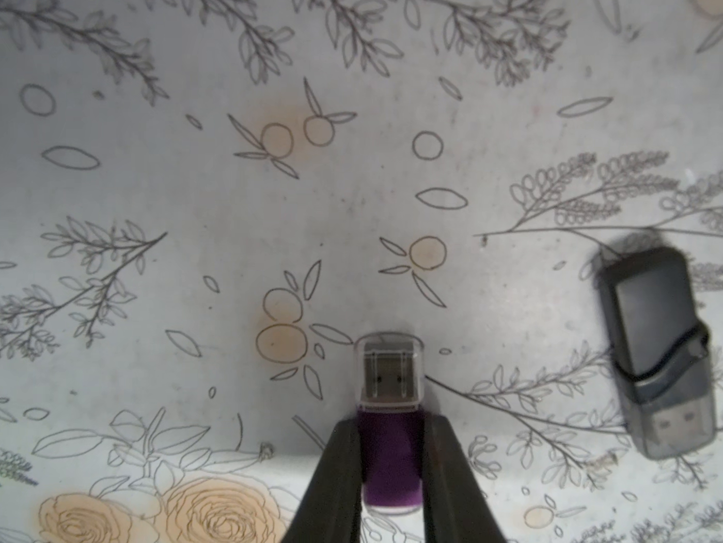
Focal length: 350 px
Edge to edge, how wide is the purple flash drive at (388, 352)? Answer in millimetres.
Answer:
16 mm.
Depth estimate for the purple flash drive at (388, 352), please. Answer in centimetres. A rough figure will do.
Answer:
8 cm.
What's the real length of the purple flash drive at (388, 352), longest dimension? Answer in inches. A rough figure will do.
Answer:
2 in.
